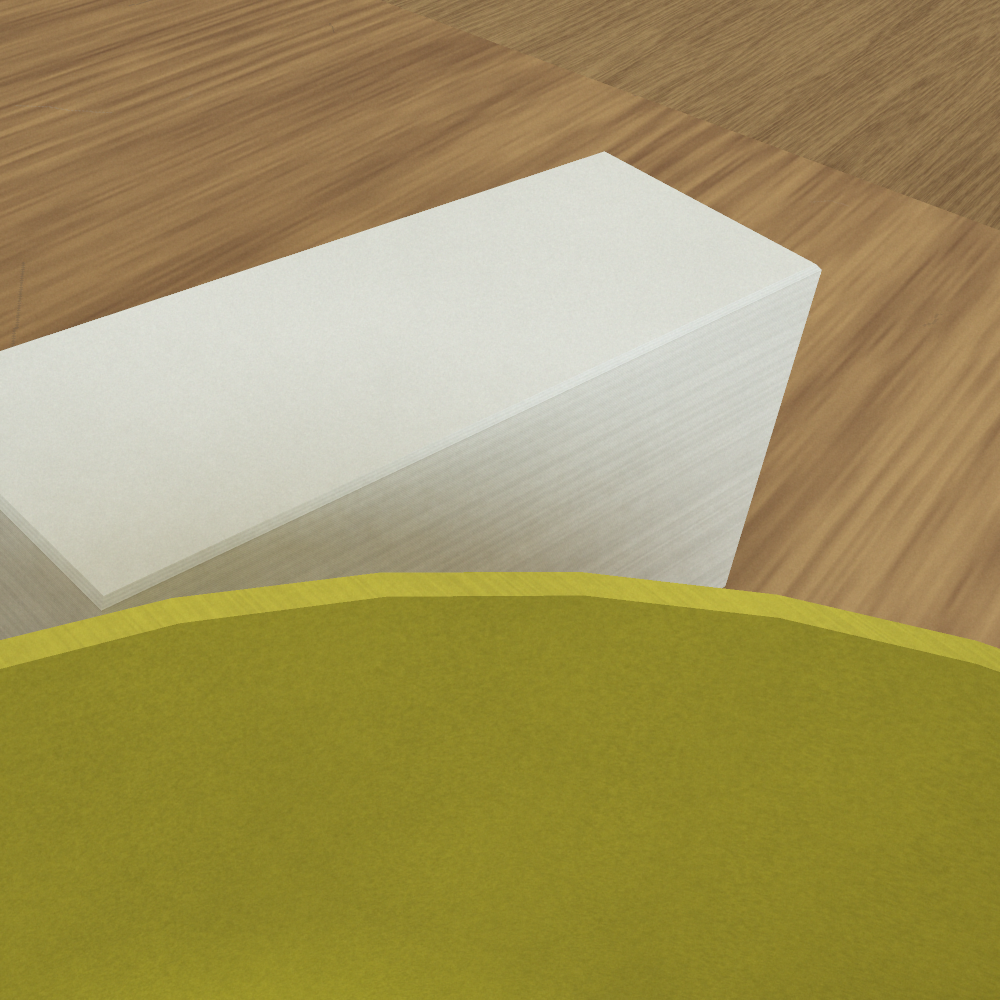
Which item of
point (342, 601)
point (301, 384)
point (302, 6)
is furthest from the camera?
point (302, 6)

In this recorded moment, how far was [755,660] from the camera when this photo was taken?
0.409 ft

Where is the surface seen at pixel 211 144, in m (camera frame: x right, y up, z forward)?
(-0.088, 0.109, 0.433)

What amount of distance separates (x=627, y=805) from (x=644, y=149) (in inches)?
14.42

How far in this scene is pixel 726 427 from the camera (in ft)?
0.850

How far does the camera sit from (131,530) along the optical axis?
174 millimetres

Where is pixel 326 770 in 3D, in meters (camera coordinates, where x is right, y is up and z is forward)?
(-0.016, -0.025, 0.128)

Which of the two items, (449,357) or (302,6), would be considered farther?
(302,6)

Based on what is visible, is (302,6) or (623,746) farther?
(302,6)

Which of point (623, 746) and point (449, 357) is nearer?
point (623, 746)

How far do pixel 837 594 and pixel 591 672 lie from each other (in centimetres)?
19.0

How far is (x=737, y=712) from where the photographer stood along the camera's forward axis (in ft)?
0.422

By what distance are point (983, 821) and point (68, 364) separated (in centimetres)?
13.5

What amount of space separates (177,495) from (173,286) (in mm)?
199

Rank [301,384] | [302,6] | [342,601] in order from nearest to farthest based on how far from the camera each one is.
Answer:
[342,601] < [301,384] < [302,6]

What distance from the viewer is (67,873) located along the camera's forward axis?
123 mm

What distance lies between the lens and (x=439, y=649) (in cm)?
12.2

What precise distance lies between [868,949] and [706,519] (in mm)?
138

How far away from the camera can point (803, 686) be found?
125 millimetres

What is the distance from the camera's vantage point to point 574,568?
0.805ft

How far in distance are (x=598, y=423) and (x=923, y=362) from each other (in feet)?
0.626

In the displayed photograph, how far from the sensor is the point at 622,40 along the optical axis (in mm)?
2624

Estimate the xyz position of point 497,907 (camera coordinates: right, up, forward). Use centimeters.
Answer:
(0.0, -4.2, 14.6)
